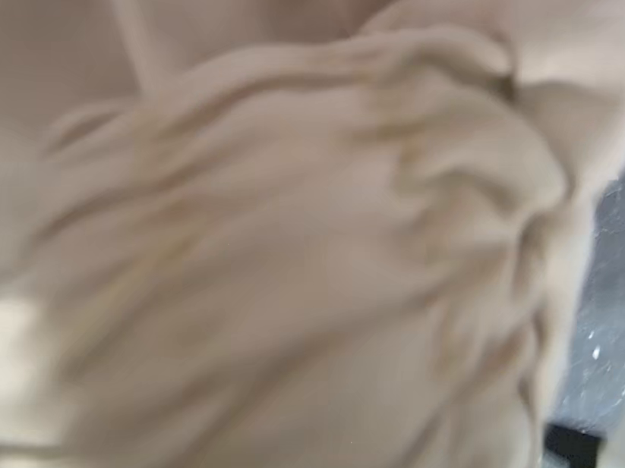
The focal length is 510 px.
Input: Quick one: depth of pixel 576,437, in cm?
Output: 13.5 centimetres.
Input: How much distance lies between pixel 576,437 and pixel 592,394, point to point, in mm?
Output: 222 millimetres.
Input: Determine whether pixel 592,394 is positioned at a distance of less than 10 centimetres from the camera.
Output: No.
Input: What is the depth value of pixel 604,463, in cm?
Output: 13.1 centimetres.
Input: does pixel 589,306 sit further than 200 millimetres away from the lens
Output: Yes.
